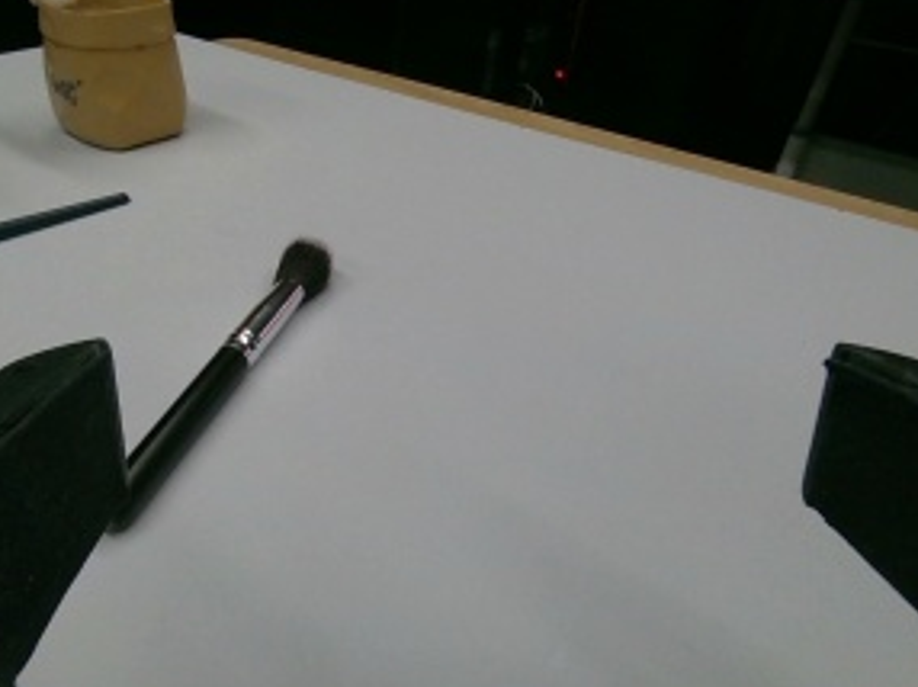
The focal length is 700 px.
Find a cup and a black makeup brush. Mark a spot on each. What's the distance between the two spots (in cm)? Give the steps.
Cup: pixel (110, 56), depth ~ 37.9 cm
Black makeup brush: pixel (303, 264), depth ~ 27.5 cm
Difference in the image plane ~ 17.3 cm
Depth difference = 37.9 - 27.5 = 10.4 cm
Straight-line distance = sqrt(difference in the image plane**2 + depth difference**2) = sqrt(17.3**2 + 10.4**2) = 20.2 cm
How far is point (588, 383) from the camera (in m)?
0.245
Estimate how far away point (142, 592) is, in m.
0.170
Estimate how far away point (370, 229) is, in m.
0.337
